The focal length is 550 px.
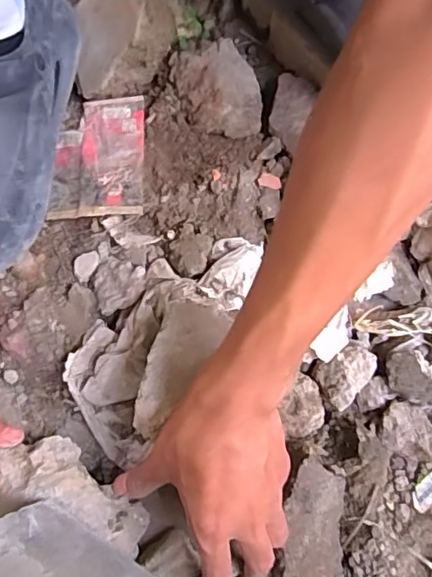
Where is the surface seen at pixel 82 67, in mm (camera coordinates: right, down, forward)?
(-120, -199, 497)

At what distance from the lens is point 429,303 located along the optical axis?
468 mm

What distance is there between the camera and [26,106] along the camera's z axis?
0.438 meters

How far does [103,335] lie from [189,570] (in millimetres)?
184

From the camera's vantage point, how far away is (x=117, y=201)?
47.2cm

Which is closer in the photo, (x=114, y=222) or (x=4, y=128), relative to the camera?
(x=4, y=128)

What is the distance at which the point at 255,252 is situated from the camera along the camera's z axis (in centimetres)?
45.8

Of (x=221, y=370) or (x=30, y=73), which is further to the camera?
(x=30, y=73)

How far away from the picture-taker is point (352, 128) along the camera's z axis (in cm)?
23.5

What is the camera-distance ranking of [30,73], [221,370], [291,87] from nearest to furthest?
[221,370], [30,73], [291,87]

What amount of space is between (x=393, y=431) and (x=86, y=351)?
252 mm

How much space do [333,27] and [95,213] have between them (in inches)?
9.48

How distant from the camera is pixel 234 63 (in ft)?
1.665

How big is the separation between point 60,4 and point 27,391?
0.336 meters

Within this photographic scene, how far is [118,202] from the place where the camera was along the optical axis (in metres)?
0.472

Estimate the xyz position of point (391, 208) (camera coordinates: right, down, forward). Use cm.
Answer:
(7.9, -3.6, 24.5)

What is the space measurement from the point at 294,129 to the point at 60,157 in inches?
8.21

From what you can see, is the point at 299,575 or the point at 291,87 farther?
the point at 291,87

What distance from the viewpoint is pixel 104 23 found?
48.1 centimetres

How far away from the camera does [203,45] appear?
51.5cm

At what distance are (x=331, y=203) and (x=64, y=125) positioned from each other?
330mm

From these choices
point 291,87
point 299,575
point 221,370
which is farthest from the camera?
point 291,87

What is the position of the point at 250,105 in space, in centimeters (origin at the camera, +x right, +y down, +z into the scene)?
(3.2, -16.8, 50.3)
